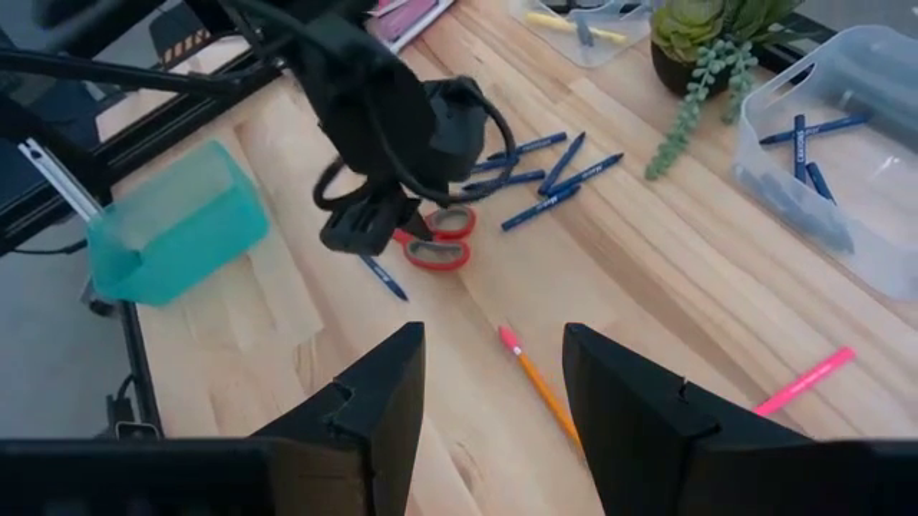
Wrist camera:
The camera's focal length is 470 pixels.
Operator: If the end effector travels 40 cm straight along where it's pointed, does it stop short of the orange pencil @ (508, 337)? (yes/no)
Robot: No
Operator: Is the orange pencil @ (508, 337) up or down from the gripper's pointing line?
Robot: Down
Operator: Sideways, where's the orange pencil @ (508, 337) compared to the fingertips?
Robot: 3.6 cm right
